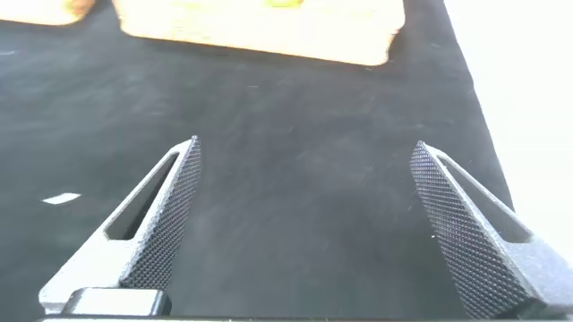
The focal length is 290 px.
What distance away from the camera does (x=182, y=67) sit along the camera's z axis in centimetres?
40.8

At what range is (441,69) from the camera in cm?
44.5

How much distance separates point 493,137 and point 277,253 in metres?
0.322

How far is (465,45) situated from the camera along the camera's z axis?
0.481 metres

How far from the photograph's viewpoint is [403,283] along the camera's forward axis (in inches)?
10.82

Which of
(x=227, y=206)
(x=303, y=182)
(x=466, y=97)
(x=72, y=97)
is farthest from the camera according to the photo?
(x=466, y=97)

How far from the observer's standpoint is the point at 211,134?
351 millimetres

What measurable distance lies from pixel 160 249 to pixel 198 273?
20.2 centimetres

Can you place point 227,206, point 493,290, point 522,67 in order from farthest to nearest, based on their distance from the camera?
point 522,67
point 227,206
point 493,290

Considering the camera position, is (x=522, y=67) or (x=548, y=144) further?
(x=522, y=67)

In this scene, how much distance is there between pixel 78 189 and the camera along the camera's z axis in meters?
0.303

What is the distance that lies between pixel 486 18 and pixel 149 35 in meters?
0.585

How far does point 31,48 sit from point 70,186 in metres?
0.251

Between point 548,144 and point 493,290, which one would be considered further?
point 548,144

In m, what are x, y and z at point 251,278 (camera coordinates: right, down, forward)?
(-0.031, 0.106, 0.269)

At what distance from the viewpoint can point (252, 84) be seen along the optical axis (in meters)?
0.400

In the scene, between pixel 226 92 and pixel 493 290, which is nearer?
pixel 493 290

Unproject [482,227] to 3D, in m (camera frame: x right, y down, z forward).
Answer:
(0.057, 0.018, 0.083)

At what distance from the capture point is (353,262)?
0.925 feet

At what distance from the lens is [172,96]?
378 mm

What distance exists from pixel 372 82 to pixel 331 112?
89 mm

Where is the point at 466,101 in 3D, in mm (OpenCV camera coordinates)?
(259, -89, 411)

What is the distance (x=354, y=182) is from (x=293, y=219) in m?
0.084
